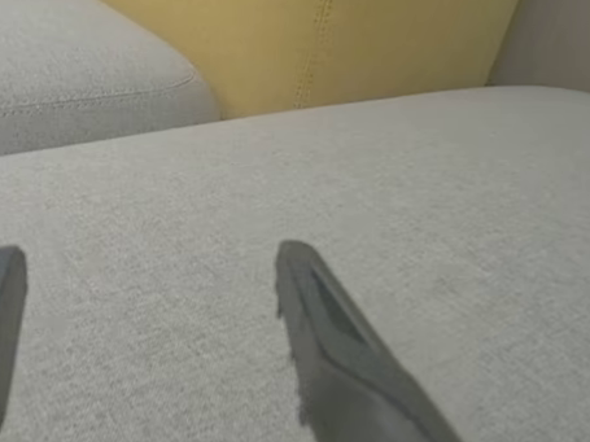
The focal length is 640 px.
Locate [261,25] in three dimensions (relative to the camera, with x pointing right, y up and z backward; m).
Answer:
(-0.031, 0.180, -0.588)

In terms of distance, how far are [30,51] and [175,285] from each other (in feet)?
1.154

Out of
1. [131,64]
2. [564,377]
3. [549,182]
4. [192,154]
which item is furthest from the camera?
[131,64]

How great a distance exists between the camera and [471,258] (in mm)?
279

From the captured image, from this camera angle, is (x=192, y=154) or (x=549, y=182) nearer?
(x=192, y=154)

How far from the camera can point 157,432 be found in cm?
16.6

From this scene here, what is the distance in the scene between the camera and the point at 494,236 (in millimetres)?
300

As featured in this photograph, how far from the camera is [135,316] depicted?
7.96 inches

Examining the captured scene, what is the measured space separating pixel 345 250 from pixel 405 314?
39 mm

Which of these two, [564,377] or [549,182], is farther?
[549,182]

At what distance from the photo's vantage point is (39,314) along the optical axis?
0.635 feet

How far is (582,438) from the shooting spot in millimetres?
206

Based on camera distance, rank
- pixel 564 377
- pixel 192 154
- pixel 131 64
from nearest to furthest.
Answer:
1. pixel 564 377
2. pixel 192 154
3. pixel 131 64

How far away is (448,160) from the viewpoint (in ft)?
1.237

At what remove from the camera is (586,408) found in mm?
217

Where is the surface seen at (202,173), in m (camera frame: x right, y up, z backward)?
(-0.045, 0.024, -0.309)

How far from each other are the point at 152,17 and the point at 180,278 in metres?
0.548

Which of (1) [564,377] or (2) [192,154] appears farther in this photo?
(2) [192,154]

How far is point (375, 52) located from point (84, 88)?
26.8cm

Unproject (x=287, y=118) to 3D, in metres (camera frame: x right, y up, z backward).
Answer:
(-0.006, 0.066, -0.416)

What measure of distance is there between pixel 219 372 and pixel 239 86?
470 mm

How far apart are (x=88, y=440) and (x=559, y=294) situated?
0.190 metres

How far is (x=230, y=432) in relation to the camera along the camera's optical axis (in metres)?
0.172
